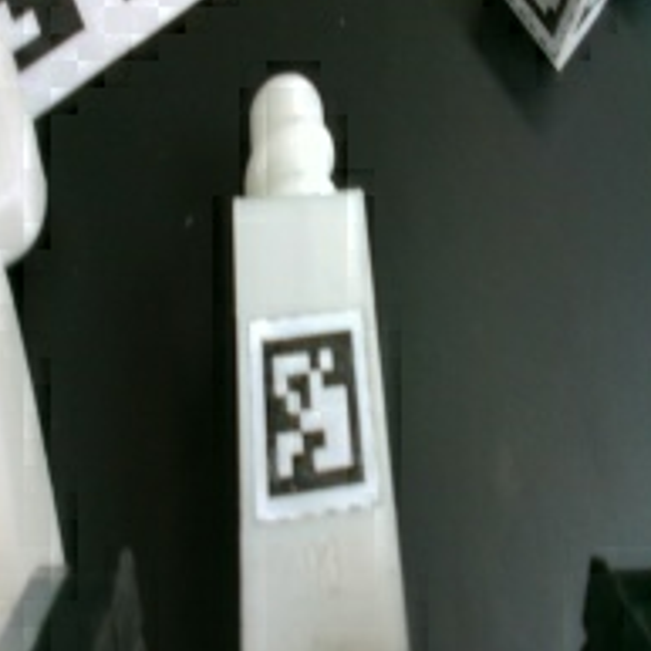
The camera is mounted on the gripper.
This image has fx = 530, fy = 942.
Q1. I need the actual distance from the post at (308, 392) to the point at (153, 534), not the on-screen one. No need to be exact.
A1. Roughly 47 mm

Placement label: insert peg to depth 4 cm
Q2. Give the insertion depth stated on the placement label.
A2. 4 cm

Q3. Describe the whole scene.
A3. A pale, long piece with a rounded, ridged peg at its far end lies in the middle of the view, with a square-patterned tag stuck on it. Another pale piece is partly visible along the left edge, and parts of other black-and-white tagged items show in the top corners. Dark, blurry shapes appear in the bottom corners.

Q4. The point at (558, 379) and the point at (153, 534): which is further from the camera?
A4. The point at (558, 379)

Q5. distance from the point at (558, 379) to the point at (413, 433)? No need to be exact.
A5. Roughly 44 mm

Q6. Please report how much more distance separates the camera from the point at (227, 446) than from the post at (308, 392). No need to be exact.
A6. Roughly 26 mm

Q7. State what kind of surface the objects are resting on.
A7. They are on a dark, nearly black, smooth-looking surface.

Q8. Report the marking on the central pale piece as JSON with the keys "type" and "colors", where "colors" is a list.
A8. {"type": "square-patterned fiducial tag", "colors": ["black", "white"]}

